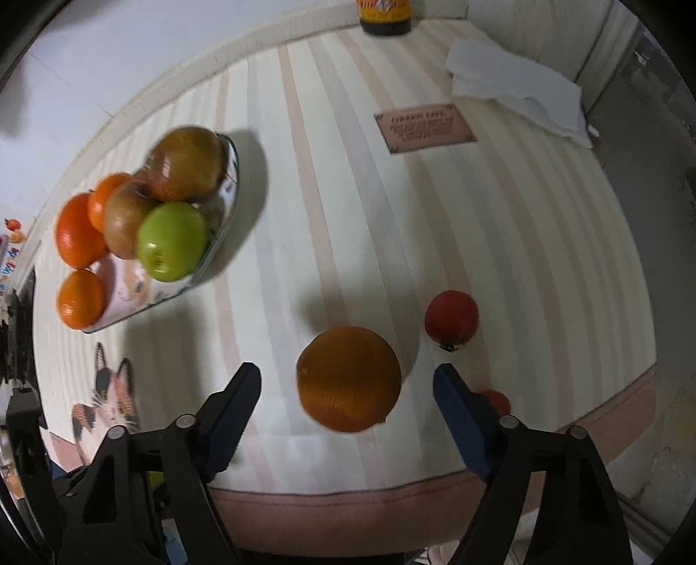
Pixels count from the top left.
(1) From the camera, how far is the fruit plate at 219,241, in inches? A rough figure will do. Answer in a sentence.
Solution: From the viewpoint of this photo, the fruit plate at 219,241 is 6 in away.
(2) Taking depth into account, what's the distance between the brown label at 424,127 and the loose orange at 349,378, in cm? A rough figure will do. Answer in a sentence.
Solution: The 3D distance between the brown label at 424,127 and the loose orange at 349,378 comes to 19 cm.
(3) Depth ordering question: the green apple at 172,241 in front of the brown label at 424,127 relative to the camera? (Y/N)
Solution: Y
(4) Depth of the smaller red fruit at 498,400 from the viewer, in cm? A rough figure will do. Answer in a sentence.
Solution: Seen from the camera, the smaller red fruit at 498,400 lies at a depth of 13 cm.
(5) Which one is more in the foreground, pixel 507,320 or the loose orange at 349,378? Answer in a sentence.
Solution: Of pixel 507,320 and the loose orange at 349,378, the lower depth value goes to the loose orange at 349,378.
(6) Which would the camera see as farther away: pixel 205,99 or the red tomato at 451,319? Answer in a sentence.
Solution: For pixel 205,99 versus the red tomato at 451,319, the deeper object is pixel 205,99.
